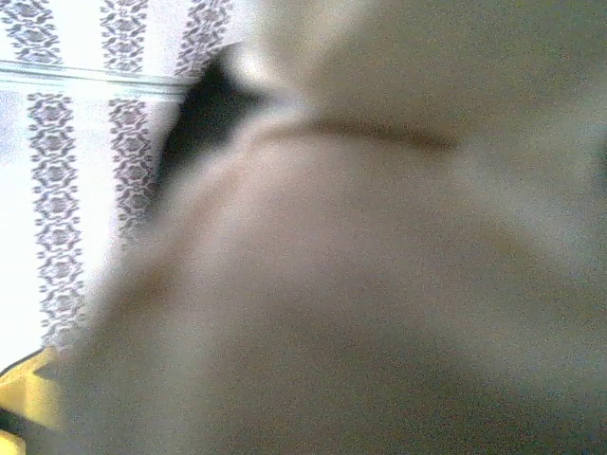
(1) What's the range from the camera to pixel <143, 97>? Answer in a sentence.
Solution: Pixel <143, 97> has a depth from the camera of 78.1 centimeters.
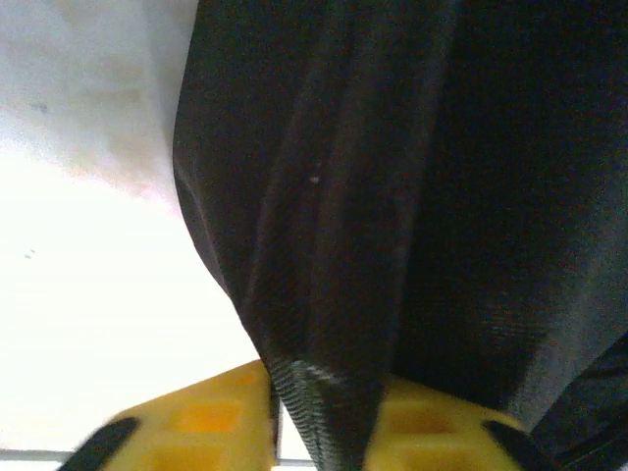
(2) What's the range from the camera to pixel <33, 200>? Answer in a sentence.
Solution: Pixel <33, 200> has a depth from the camera of 12.3 centimeters.
